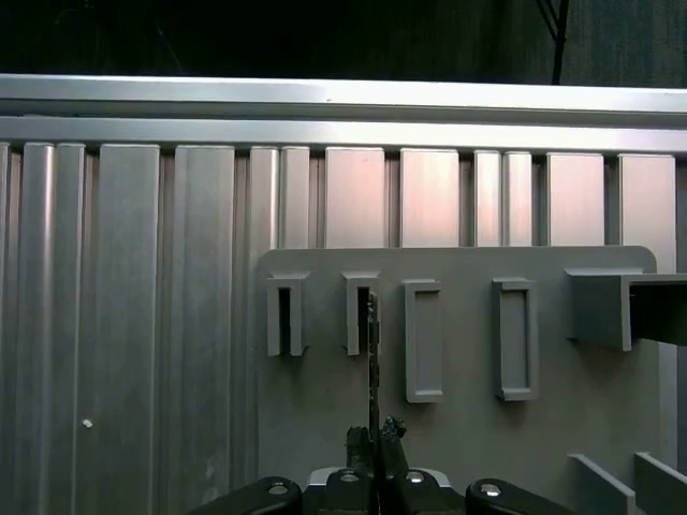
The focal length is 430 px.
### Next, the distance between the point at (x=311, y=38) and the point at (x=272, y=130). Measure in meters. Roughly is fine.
0.97

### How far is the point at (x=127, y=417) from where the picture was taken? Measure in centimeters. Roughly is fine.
22

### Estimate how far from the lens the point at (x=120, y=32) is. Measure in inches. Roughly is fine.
42

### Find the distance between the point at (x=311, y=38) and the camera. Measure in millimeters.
1059

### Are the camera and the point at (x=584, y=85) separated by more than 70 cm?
Yes

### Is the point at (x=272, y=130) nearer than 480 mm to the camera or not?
Yes

